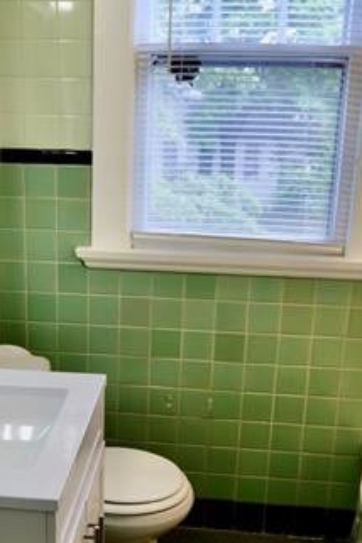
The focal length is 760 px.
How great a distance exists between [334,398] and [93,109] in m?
1.25

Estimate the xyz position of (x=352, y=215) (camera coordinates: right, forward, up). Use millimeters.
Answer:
(535, 2505, 169)

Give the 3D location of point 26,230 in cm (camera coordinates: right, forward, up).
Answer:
(-54, 262, 14)

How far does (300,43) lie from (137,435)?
55.5 inches

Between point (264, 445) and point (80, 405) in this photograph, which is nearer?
point (80, 405)

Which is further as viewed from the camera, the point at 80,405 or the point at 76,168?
the point at 76,168

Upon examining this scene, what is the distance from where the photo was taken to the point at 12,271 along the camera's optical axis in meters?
2.66

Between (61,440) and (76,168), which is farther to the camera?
(76,168)

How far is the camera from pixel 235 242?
2564mm

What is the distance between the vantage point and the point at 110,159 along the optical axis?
2.53m

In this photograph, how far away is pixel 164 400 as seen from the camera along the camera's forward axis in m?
2.69

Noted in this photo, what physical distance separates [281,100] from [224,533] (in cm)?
151

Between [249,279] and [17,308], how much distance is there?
0.82 meters

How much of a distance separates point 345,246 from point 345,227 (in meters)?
0.06

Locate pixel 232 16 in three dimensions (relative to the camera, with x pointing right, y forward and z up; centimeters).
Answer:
(15, 243, 77)

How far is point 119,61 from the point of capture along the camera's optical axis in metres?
2.46

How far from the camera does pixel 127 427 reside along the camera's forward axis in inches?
107

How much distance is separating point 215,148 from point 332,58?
0.43 metres

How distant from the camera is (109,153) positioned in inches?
99.5

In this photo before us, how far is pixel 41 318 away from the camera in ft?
8.81

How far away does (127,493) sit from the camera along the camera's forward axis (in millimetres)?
2150
